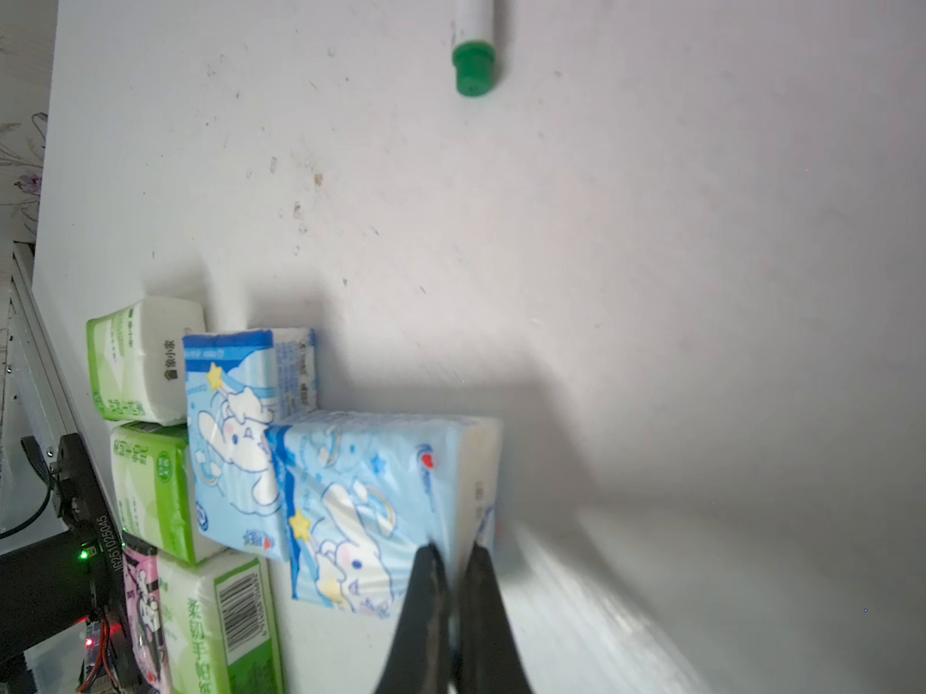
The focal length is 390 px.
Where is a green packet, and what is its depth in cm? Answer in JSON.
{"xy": [218, 603], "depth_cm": 15.9}
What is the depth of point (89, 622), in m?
0.29
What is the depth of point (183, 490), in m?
0.16
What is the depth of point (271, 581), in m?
0.17
